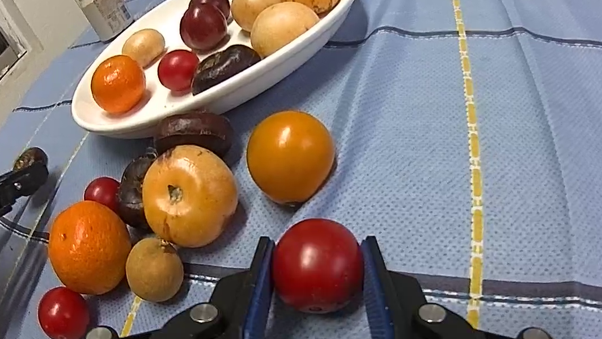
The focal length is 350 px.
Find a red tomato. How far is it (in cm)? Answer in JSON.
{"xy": [316, 263], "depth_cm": 10.4}
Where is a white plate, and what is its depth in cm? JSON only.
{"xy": [134, 124], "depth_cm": 17.3}
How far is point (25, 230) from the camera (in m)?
0.21
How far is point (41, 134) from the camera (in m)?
0.32
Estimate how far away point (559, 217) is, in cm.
11.3
